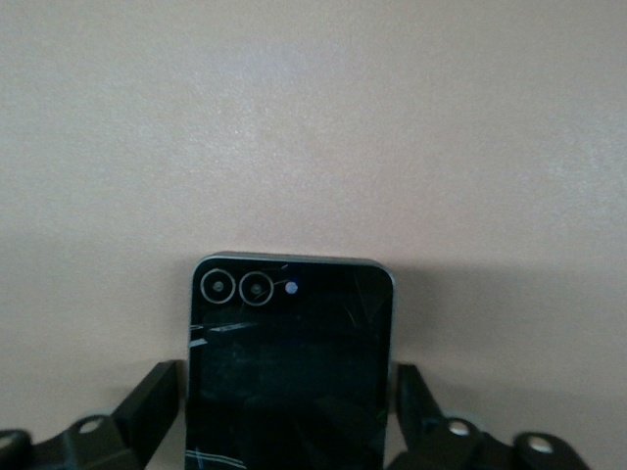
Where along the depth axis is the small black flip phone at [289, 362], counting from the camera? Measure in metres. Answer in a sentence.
The distance between the lens and the small black flip phone at [289, 362] is 0.132 m.
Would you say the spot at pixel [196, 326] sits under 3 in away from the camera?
No
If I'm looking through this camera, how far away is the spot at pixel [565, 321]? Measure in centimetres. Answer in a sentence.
The spot at pixel [565, 321] sits 14.8 cm from the camera.
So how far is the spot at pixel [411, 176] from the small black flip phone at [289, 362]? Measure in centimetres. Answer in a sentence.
The vector from the spot at pixel [411, 176] to the small black flip phone at [289, 362] has a length of 8.2 cm.
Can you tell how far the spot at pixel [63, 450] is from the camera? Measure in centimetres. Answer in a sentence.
Looking through the camera, the spot at pixel [63, 450] is about 9.9 cm away.
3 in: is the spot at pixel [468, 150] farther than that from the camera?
Yes
